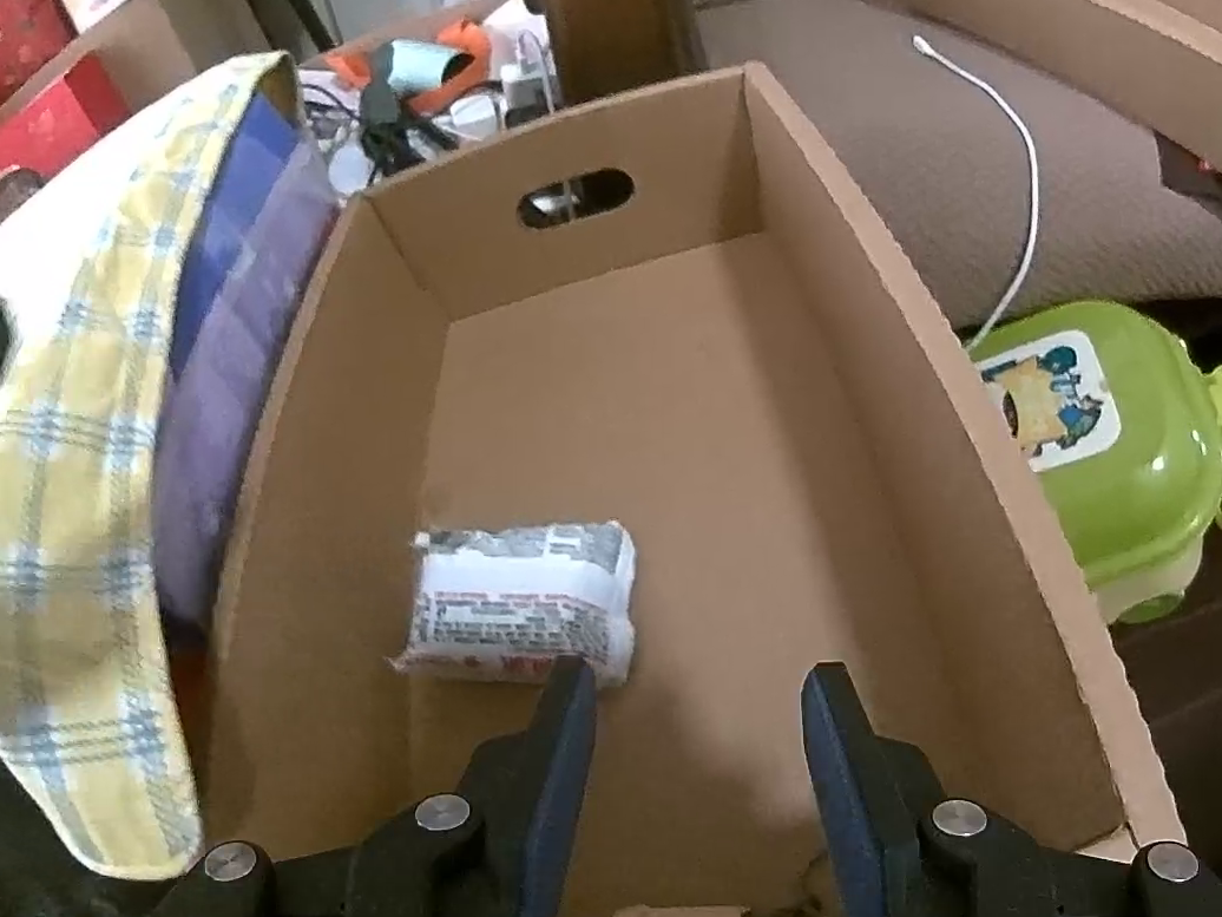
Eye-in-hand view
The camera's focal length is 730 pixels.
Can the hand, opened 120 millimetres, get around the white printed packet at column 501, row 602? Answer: yep
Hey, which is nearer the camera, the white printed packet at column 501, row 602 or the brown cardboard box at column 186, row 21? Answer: The white printed packet, by the look of it.
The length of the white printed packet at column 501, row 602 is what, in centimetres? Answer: It comes to about 8.5 centimetres.
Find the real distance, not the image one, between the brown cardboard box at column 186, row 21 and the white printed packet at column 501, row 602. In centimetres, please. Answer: Looks like 82.3 centimetres.
